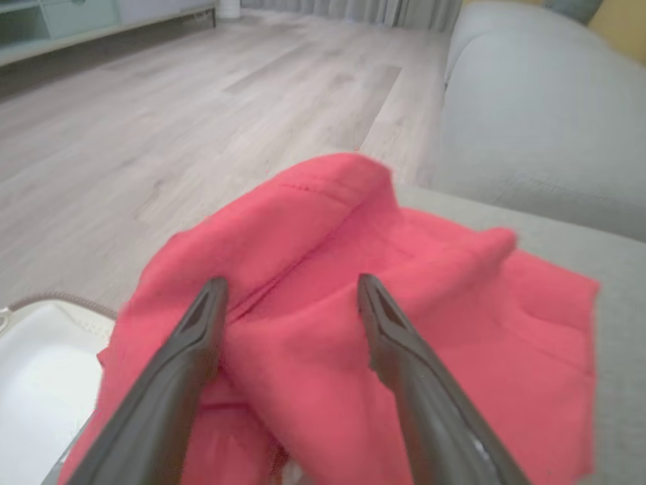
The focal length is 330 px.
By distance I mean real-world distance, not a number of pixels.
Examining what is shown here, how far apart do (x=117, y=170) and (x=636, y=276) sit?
3.768 ft

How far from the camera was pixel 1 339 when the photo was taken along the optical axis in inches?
16.44

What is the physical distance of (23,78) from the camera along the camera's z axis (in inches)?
58.01

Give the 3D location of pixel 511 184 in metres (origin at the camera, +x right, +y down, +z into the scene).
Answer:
(0.265, -0.082, 0.490)

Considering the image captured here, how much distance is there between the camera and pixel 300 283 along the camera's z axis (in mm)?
107

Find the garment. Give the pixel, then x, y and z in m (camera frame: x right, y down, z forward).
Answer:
(344, 302), at (0.006, 0.019, 0.101)

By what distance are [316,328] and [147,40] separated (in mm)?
2713

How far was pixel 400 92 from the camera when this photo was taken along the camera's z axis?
172.0 cm

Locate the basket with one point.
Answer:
(14, 398)

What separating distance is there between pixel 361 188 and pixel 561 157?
1.672ft

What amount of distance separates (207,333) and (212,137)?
123.6 cm

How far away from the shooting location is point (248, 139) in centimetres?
119.4

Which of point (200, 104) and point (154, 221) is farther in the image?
point (200, 104)

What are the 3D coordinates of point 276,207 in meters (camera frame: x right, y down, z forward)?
(-0.014, -0.010, 0.099)

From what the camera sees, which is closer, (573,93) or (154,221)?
(573,93)

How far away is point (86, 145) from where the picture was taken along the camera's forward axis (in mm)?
1059

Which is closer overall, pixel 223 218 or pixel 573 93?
pixel 223 218

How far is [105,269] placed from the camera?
2.227ft

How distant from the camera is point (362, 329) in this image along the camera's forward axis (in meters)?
0.10
